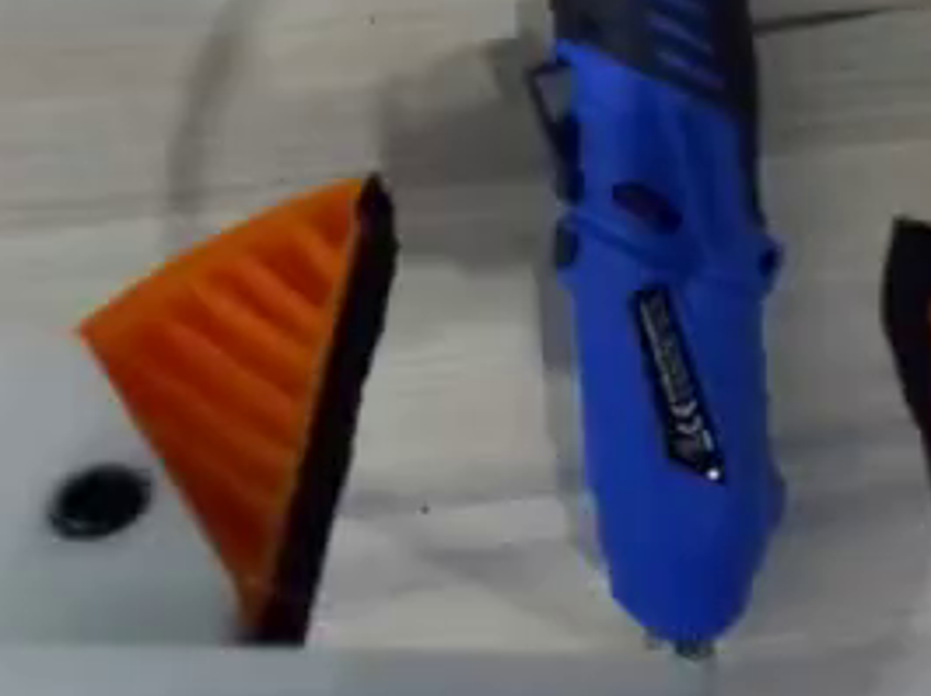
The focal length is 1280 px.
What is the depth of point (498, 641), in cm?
34.8
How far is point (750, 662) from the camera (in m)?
0.358
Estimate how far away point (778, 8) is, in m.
0.327
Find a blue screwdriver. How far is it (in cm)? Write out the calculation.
Location: (649, 229)
Edge pixels: (555, 244), (763, 221)
Apparent span = √((763 - 555)² + (244 - 221)²) = 209 px
Actual span ≈ 4.9 cm
Distance from the camera = focal length × actual span / apparent span = 1280 × 4.9 / 209 = 30.0 cm
